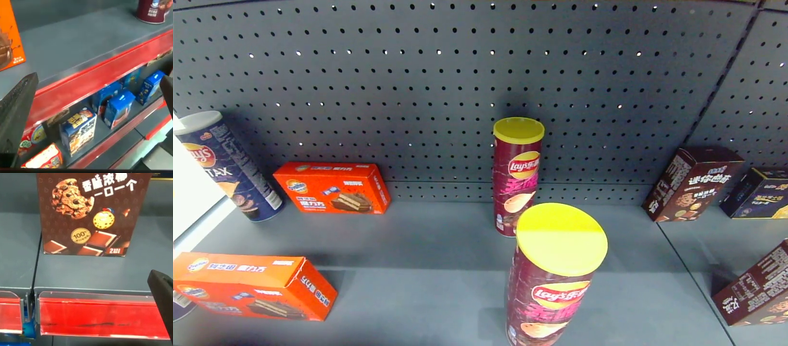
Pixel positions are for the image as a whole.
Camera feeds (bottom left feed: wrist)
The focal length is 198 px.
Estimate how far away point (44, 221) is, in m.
0.19
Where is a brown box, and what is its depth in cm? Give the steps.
Position in the image: (91, 212)
Edge pixels: (40, 214), (138, 214)
Span in pixels = 138 - 40 = 98 px
Actual span ≈ 9.2 cm
Depth = focal length × actual span / span in pixels = 198 × 9.2 / 98 = 18.6 cm
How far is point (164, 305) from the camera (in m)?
0.10
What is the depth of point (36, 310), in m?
0.20
